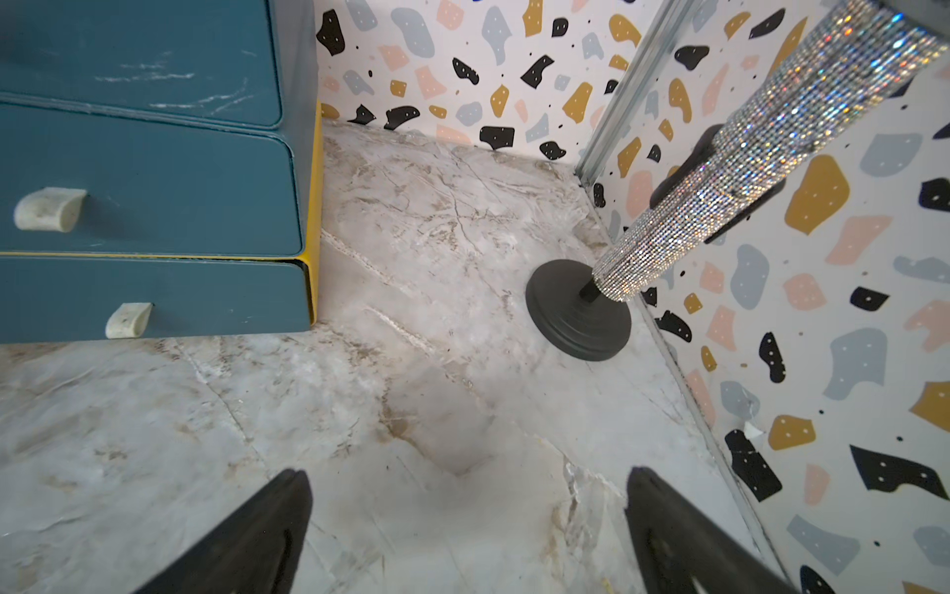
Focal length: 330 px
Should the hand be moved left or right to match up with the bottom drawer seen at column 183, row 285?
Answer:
left
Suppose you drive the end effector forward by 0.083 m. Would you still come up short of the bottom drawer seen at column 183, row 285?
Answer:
Yes.
